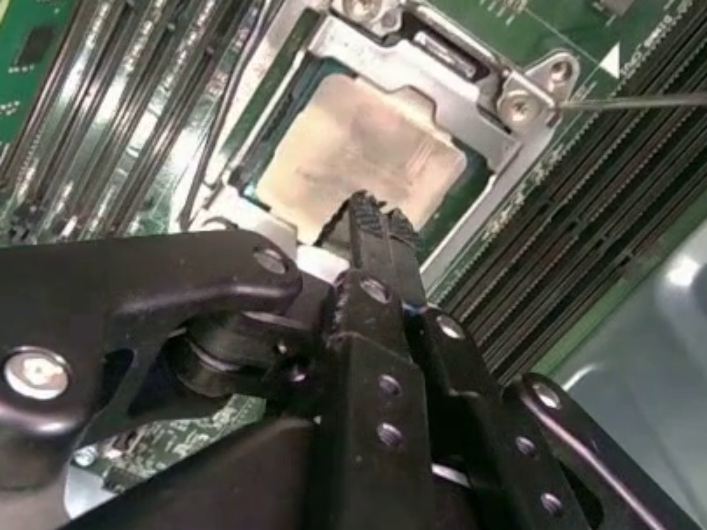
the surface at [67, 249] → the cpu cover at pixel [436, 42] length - 0.108 meters
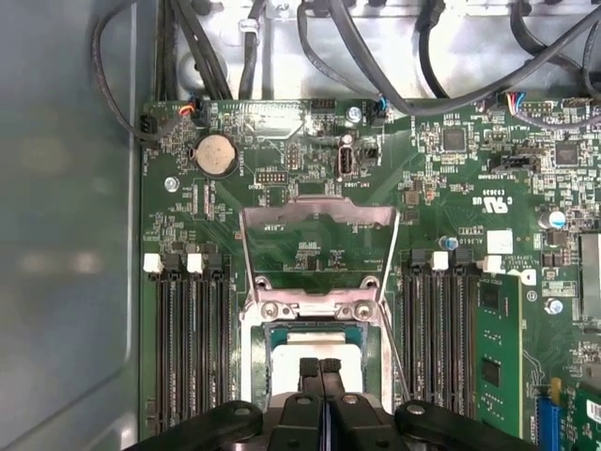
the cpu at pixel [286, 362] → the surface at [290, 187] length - 0.086 meters
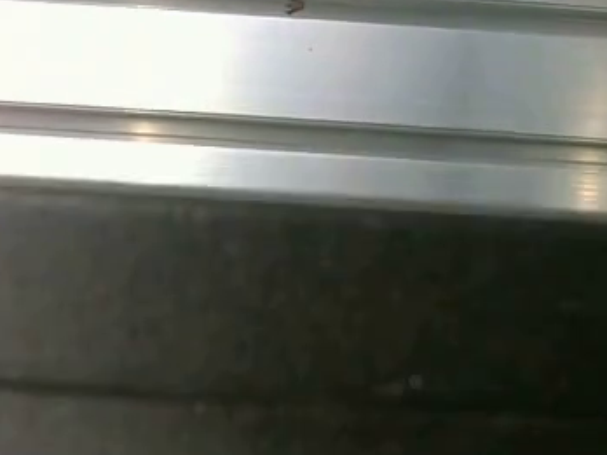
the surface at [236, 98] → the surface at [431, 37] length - 0.061 meters
